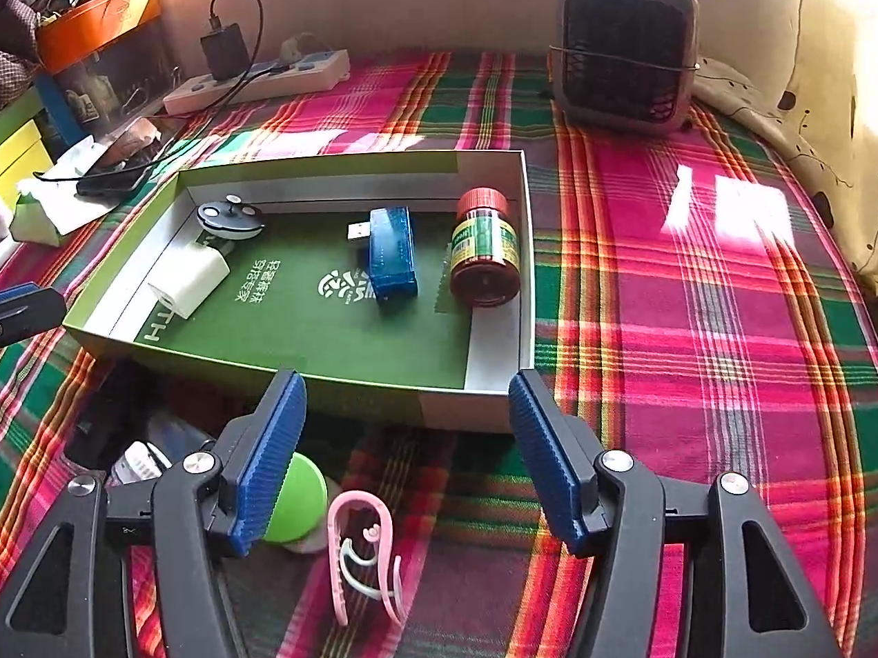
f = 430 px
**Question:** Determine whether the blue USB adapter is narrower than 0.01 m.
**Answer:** No

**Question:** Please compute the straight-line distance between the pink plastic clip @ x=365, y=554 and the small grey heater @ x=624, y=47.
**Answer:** Approximately 0.347 m

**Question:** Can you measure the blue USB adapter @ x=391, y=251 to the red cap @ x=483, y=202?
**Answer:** Approximately 0.052 m

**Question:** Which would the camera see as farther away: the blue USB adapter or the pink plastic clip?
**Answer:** The blue USB adapter

